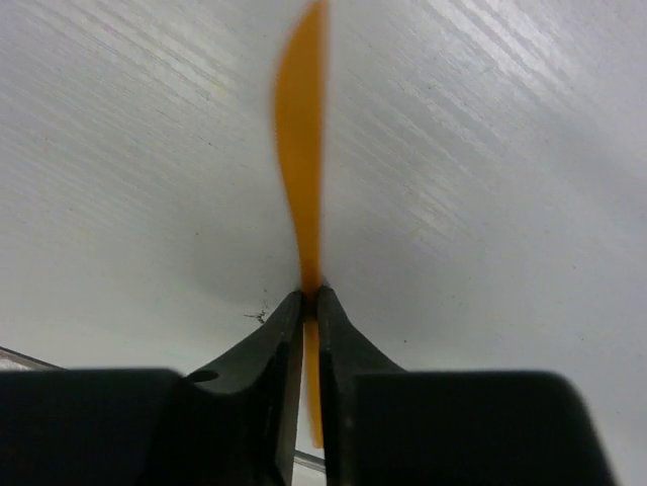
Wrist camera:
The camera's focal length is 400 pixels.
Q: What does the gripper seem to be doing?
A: It is holding an orange knife between its black fingers.
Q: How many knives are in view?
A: One knife.
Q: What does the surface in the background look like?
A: It is a plain, whitish-grey surface with some small dark specks and marks.
Q: How far away does the orange utensil at column 301, row 152 sit from the point where this was shot?
A: 11.5 centimeters
